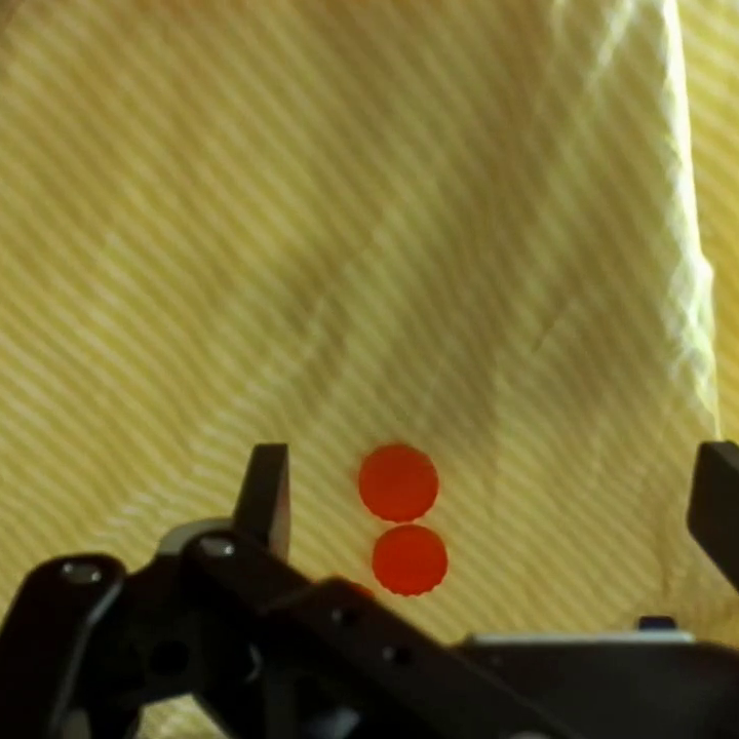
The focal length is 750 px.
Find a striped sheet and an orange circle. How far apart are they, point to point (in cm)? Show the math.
Striped sheet: pixel (553, 237), depth ~ 25.1 cm
Orange circle: pixel (407, 547), depth ~ 31.8 cm
Gap in the image plane ~ 12.7 cm
Depth gap = 31.8 - 25.1 = 6.7 cm
Total distance = sqrt(gap in the image plane**2 + depth gap**2) = sqrt(12.7**2 + 6.7**2) = 14.4 cm
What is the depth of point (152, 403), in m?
0.286
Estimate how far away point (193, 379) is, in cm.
28.3
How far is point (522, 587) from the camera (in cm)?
33.0
